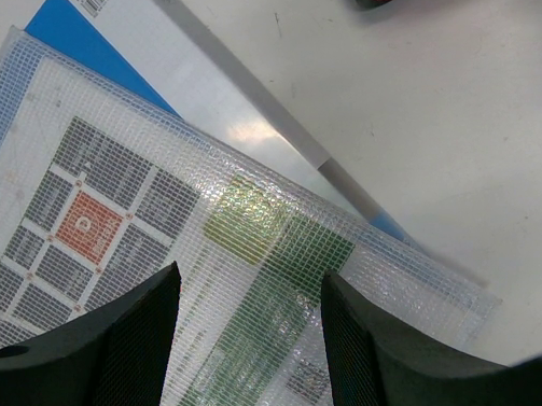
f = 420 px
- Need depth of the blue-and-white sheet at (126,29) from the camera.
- Maybe 24.7 cm.
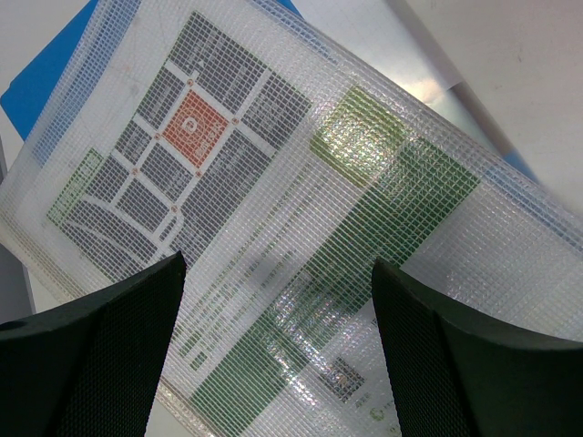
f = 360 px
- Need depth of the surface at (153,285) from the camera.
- Maybe 11.8 cm.
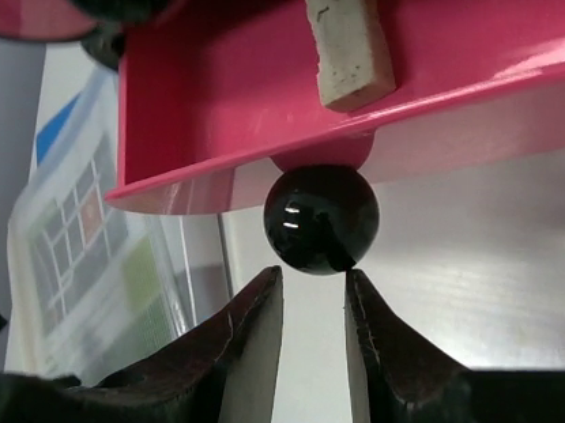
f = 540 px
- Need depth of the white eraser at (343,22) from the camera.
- Maybe 15.1 cm.
